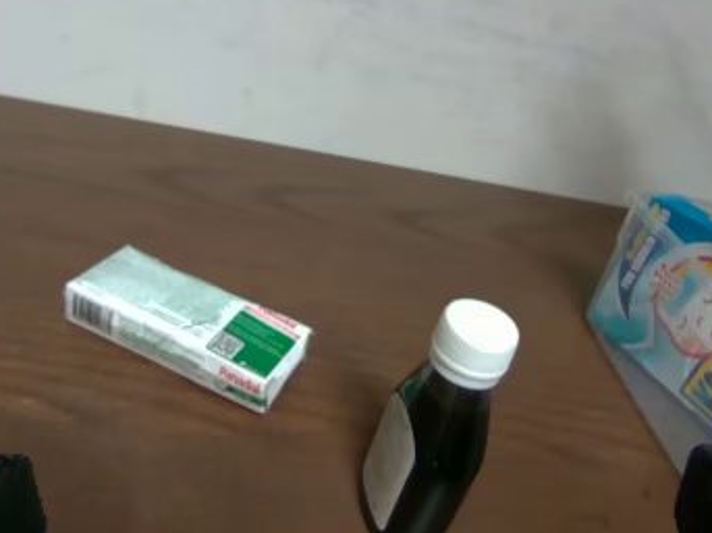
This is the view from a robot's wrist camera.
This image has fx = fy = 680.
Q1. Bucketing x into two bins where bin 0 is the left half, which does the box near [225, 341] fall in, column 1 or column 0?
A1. Column 0.

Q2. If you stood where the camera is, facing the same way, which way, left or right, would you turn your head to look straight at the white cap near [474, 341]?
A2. Right.

